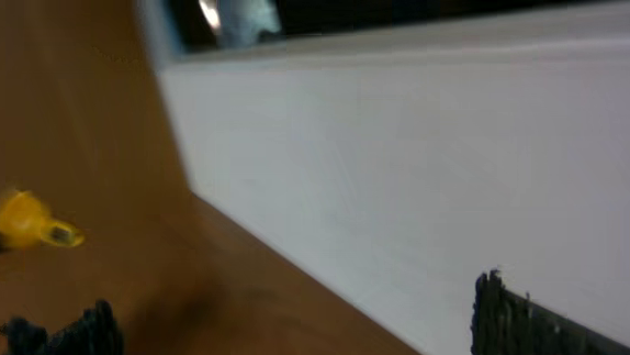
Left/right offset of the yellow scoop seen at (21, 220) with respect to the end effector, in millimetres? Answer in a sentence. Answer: The side-to-side move that centers the gripper on the yellow scoop seen at (21, 220) is 303 mm left.
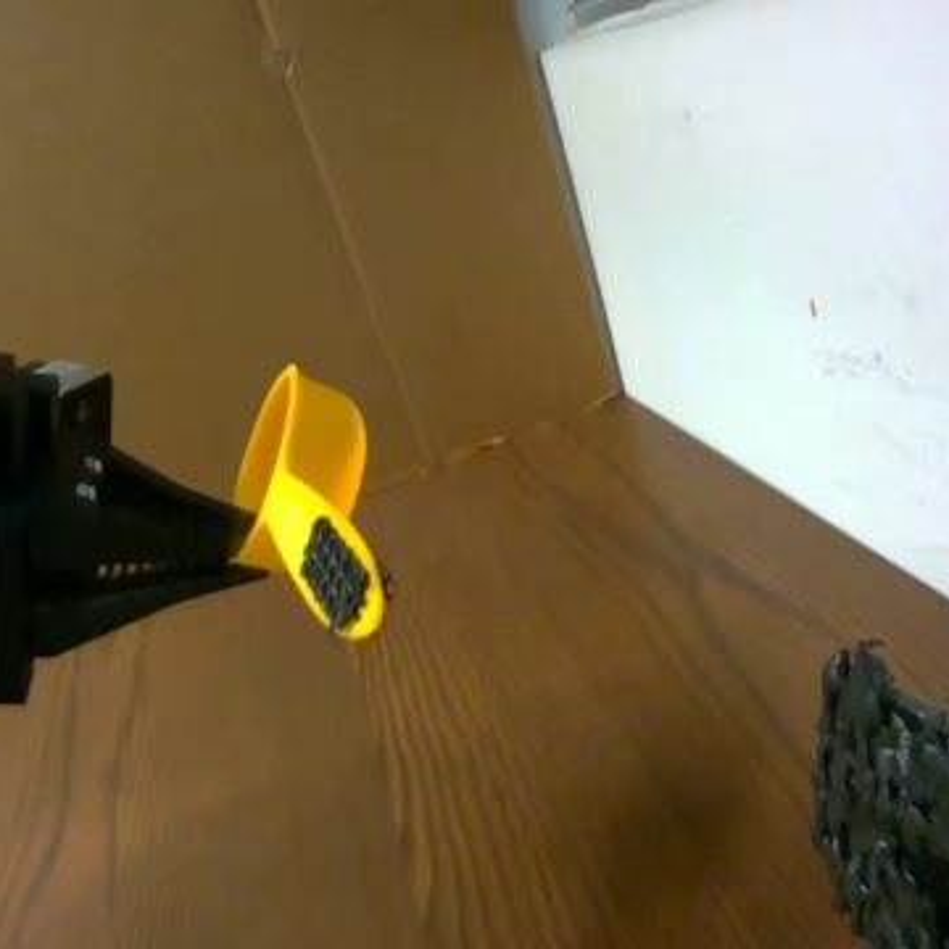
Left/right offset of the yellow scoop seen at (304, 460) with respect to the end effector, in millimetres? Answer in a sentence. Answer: The side-to-side move that centers the gripper on the yellow scoop seen at (304, 460) is 16 mm left.
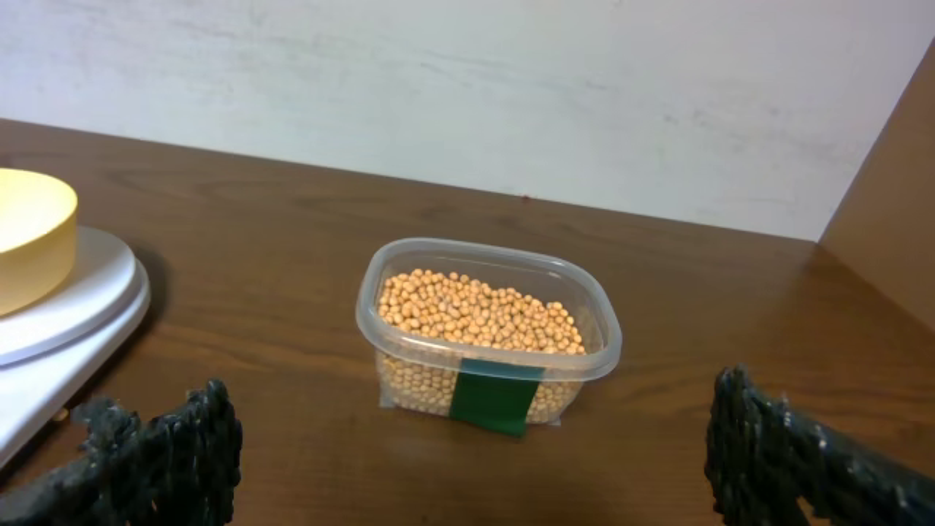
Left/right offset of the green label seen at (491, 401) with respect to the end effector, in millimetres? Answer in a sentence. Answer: The side-to-side move that centers the gripper on the green label seen at (491, 401) is 16 mm right.
